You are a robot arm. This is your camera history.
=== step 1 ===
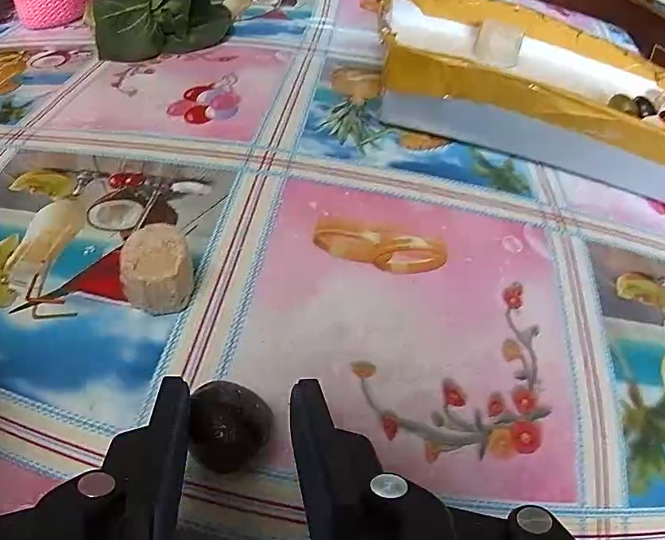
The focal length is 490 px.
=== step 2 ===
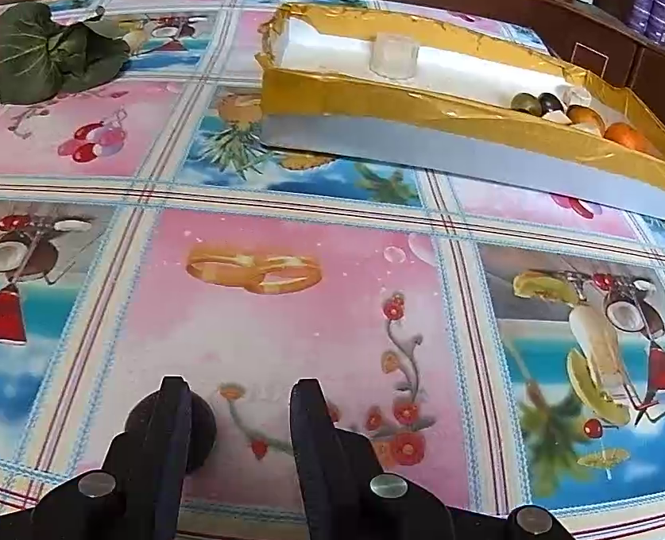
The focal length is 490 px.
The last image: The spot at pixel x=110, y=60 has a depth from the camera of 31.9 centimetres.
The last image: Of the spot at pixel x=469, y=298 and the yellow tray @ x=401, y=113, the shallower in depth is the spot at pixel x=469, y=298.
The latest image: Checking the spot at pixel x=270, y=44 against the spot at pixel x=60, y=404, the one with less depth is the spot at pixel x=60, y=404.
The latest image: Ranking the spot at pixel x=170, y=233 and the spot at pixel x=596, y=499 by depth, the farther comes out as the spot at pixel x=170, y=233.
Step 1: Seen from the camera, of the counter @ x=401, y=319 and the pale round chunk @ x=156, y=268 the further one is the counter.
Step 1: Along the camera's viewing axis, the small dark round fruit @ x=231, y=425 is 12.4 centimetres out.
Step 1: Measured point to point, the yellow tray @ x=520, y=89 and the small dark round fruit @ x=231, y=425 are 20.2 centimetres apart.
